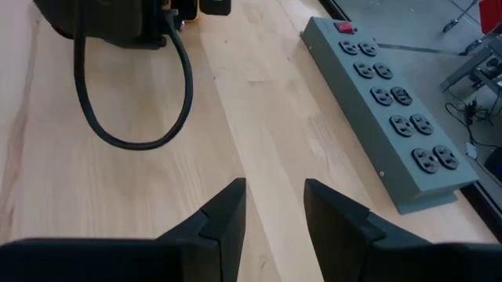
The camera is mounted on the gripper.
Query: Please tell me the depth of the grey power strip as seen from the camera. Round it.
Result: 11 in
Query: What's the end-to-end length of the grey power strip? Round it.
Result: 13 in
